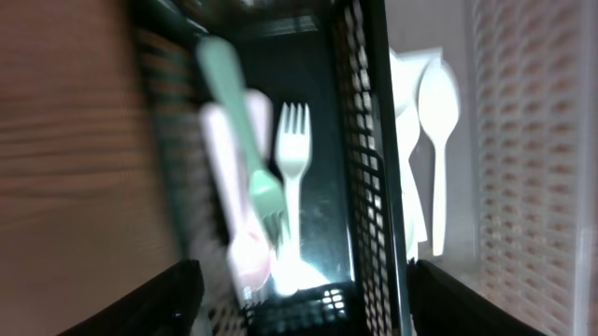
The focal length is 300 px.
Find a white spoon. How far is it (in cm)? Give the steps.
Location: (439, 93)
Endpoints: (439, 60), (439, 255)
Size in the image = 255 - 60 = 195 px
True size ≈ 16.9 cm
Depth = focal length * true size / size in the image = 300 * 16.9 / 195 = 26.0 cm
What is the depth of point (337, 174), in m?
0.24
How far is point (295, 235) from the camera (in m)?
0.25
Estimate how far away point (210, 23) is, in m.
0.21
